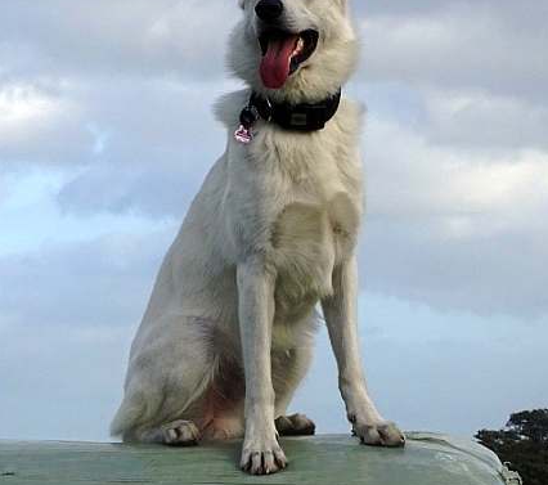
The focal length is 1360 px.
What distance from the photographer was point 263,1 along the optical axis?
16.4 feet

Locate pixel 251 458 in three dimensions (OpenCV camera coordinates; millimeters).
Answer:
(-78, 747, 4711)

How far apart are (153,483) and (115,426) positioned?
811 millimetres

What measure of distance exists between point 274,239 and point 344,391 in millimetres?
649

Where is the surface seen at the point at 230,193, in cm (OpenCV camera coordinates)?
(-16, -18, 512)

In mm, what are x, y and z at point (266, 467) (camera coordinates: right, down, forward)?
(-25, 773, 4681)

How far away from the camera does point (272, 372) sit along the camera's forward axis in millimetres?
5502

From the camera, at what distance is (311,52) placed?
17.0 ft

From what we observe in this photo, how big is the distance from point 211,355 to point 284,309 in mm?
349

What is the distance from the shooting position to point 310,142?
512cm

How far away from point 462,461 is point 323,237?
0.96m

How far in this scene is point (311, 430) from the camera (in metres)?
5.62

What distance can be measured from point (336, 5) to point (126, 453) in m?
1.88

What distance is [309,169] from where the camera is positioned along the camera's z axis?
506cm

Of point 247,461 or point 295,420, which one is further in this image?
point 295,420

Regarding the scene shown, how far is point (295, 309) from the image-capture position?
17.2ft

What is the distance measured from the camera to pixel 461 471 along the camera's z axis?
15.6 ft

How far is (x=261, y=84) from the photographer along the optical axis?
5253 millimetres

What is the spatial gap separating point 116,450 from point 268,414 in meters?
0.58
